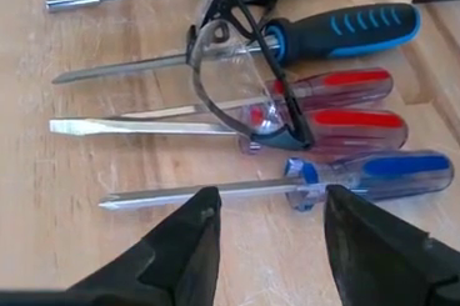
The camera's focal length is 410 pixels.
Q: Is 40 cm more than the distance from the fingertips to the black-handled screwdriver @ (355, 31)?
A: Yep.
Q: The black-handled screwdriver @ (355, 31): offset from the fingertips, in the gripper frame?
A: Right by 7.3 cm / up by 2.5 cm / forward by 19.1 cm.
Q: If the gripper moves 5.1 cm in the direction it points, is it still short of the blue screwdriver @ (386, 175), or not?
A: Yep.
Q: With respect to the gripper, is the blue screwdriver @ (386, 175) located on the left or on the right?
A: right
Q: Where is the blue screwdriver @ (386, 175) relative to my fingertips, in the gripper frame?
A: Right by 7.5 cm / down by 4.4 cm / forward by 10.8 cm.
